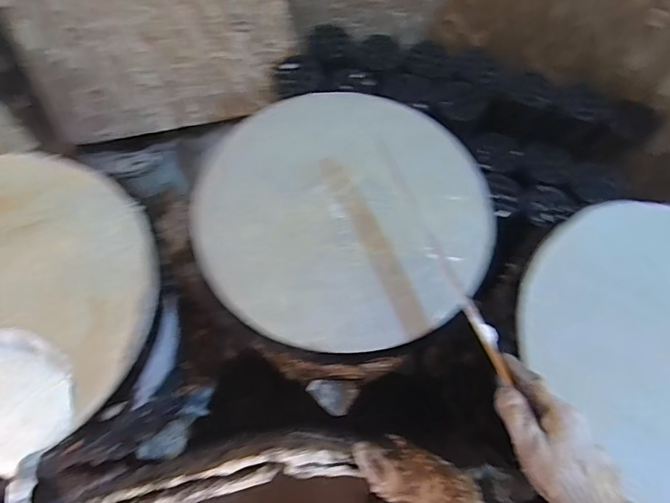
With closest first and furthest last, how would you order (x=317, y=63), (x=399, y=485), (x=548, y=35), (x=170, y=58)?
1. (x=399, y=485)
2. (x=317, y=63)
3. (x=170, y=58)
4. (x=548, y=35)

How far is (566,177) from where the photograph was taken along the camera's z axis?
916mm

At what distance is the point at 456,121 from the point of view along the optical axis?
0.908 metres

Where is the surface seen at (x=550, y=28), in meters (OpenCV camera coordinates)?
(0.561, -0.579, 1.153)

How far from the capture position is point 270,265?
0.547 m

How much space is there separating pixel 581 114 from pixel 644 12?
0.292 m

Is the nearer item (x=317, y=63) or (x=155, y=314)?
(x=155, y=314)

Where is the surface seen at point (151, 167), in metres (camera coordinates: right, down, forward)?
(-0.505, -0.231, 1.216)

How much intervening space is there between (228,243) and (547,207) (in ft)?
2.139

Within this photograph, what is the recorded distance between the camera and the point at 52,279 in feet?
1.695

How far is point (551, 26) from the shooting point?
3.760 ft

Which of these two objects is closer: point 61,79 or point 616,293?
point 616,293

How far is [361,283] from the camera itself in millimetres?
544

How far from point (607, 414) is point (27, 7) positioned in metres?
1.300

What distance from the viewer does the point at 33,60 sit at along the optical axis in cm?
101.7

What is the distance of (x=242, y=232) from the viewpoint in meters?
0.560

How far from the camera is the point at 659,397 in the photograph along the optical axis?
0.523 metres

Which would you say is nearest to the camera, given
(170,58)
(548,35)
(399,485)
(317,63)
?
(399,485)

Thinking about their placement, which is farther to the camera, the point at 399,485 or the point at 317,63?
the point at 317,63

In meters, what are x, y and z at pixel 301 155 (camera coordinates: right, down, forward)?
(-0.045, -0.130, 0.599)

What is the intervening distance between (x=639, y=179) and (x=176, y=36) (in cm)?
113.3

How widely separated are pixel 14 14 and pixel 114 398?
94.5 centimetres

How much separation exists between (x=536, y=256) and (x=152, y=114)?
0.959 m
